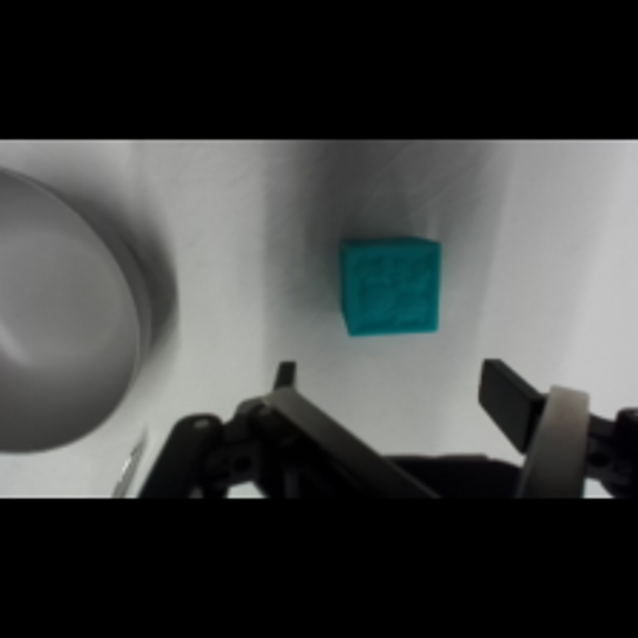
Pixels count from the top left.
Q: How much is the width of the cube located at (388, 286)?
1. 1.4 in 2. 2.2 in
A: 2
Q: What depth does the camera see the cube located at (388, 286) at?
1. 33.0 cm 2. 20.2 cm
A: 2
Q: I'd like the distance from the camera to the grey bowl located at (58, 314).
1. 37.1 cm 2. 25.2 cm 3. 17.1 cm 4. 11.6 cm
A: 2
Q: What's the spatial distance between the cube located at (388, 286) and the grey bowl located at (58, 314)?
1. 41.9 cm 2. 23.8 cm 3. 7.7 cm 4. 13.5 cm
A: 2
